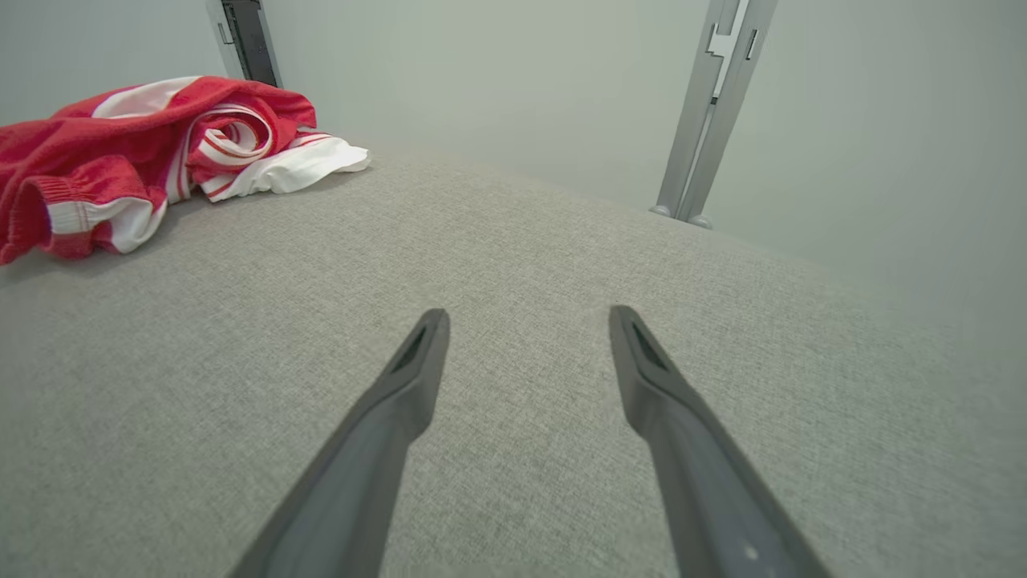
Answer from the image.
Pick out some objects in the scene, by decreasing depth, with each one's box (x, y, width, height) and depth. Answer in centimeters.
- grey metal post: [651, 0, 126, 228], 54.8 cm
- red and white clothing: [0, 76, 368, 188], 25.4 cm

